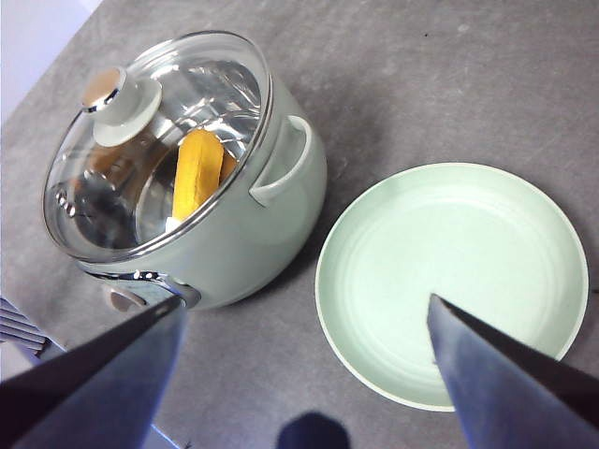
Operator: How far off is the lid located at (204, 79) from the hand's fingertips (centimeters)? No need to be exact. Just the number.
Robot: 37
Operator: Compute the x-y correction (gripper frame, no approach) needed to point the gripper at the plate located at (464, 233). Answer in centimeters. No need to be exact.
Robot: 13 right / 6 down
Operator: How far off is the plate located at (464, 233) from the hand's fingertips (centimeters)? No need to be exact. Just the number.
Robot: 26
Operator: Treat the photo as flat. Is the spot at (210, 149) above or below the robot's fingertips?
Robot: above
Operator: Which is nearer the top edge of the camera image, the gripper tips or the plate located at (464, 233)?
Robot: the plate located at (464, 233)
